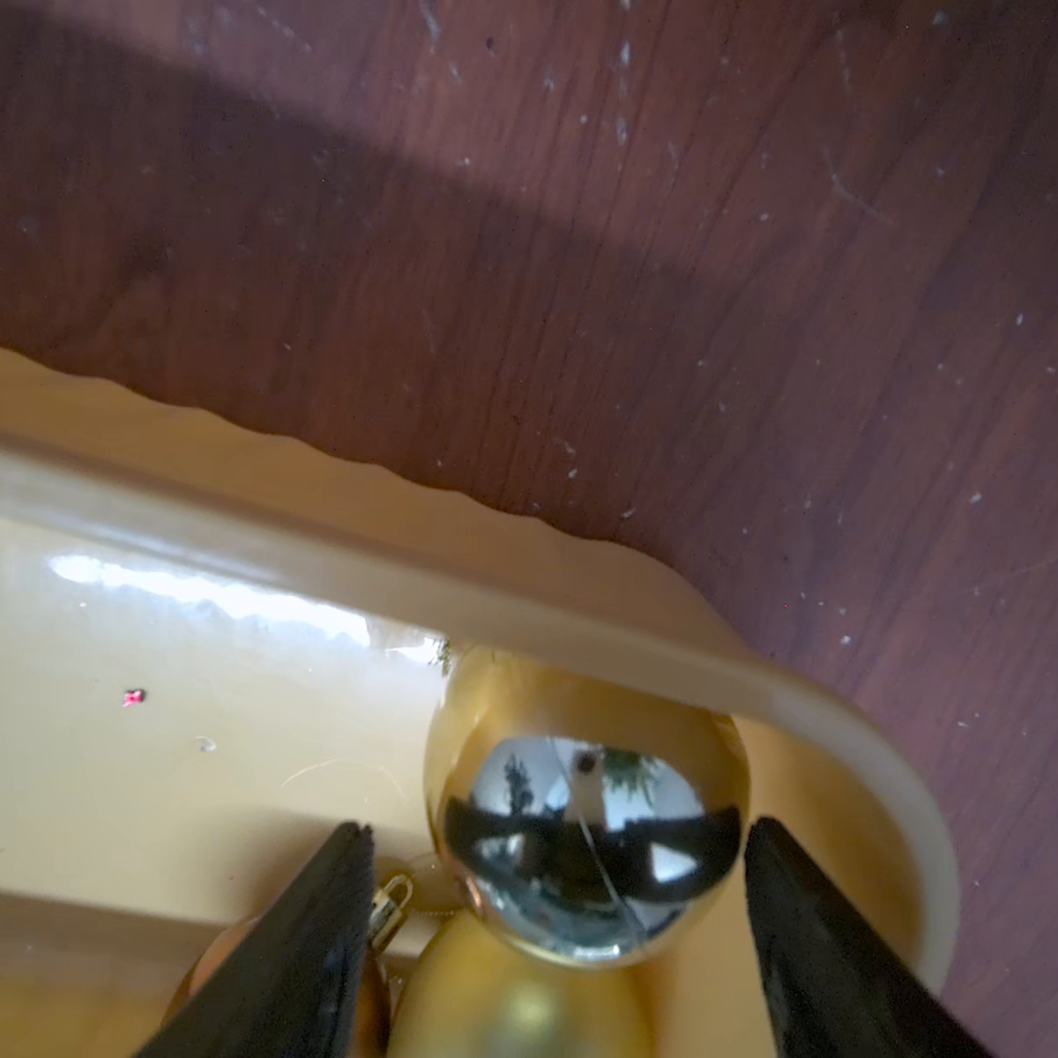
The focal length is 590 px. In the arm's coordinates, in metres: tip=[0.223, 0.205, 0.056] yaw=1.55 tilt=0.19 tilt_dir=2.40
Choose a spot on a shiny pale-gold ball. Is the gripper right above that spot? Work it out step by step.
Shiny pale-gold ball: pixel (587, 808)
Going straight down, the gripper lands at: (566, 858)
Error right in the image ≈ 0.003 m
Error up in the image ≈ 0.017 m
Image right, in the arm's axes = (cos(yaw), sin(yaw)) = (cos(1.55), sin(1.55)) = (0.021, 1.000)
Image up, in the arm's axes = (-sin(yaw), cos(yaw)) = (-1.000, 0.021)
Move = error right × image right + error up × image up = 0.003 × (0.021, 1.000) + 0.017 × (-1.000, 0.021) = (-0.017, 0.003) m
New position = tip + move = (0.223, 0.205) + (-0.017, 0.003) = (0.206, 0.208) m
Distance to move = √((-0.017)² + 0.003²) = 0.017 m
Lined up (within 0.02 m)? 0.017 < 0.02, so yes
